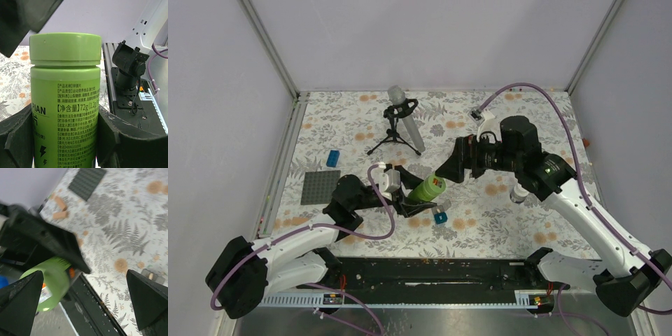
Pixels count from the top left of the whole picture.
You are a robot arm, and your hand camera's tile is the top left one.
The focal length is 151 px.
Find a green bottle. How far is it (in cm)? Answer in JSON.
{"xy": [65, 105], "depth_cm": 9.0}
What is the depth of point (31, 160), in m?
0.11
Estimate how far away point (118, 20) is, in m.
0.67
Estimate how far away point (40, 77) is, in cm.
9.0
